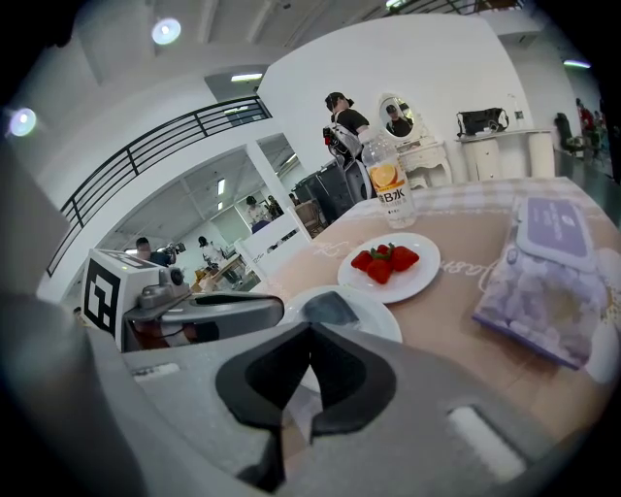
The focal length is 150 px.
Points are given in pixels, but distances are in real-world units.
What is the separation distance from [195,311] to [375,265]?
0.196 m

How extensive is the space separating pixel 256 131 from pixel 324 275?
3.440 meters

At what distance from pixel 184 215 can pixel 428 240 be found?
191.52 inches

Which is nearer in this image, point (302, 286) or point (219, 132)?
point (302, 286)

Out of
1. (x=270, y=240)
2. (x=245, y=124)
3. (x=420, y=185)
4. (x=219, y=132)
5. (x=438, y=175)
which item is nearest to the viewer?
(x=270, y=240)

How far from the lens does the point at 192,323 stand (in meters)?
0.084

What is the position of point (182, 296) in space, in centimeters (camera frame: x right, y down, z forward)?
(-13.2, 5.0, 11.7)

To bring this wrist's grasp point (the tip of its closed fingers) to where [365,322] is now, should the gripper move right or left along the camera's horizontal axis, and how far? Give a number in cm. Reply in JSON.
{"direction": "right", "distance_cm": 6.3}

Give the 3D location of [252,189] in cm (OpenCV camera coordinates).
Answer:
(-195.1, -192.7, 446.0)

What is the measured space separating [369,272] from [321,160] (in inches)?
114.31

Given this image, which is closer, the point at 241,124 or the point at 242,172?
the point at 241,124

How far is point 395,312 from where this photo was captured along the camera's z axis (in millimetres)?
140

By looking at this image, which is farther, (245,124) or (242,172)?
(242,172)

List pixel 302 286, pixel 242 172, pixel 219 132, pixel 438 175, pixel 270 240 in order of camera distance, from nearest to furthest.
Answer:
pixel 302 286 < pixel 270 240 < pixel 438 175 < pixel 219 132 < pixel 242 172

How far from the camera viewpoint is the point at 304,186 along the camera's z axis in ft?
8.181

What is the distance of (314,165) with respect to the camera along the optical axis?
8.812ft

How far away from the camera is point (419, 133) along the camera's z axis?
1.375m

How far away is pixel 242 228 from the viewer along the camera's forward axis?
4564mm

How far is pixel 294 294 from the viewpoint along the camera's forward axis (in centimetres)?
27.0

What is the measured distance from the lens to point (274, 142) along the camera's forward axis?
9.388 ft

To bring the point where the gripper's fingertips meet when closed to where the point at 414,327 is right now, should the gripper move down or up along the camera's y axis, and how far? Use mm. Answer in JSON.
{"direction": "down", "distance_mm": 24}

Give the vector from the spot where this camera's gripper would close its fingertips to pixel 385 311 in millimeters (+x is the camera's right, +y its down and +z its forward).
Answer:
(82, 11, 27)

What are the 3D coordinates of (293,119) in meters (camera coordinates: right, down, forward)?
(-0.361, -2.529, 2.334)

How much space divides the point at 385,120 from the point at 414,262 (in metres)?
2.495

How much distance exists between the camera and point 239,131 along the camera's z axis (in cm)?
225.1

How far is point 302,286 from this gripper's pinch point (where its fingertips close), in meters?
0.176

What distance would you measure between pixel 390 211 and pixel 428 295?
0.586 feet
